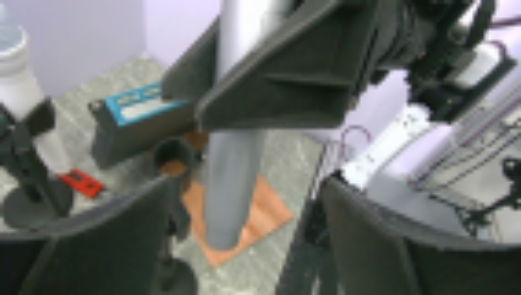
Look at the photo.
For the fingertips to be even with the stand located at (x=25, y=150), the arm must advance 6.9 centimetres.
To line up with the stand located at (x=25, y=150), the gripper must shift left.
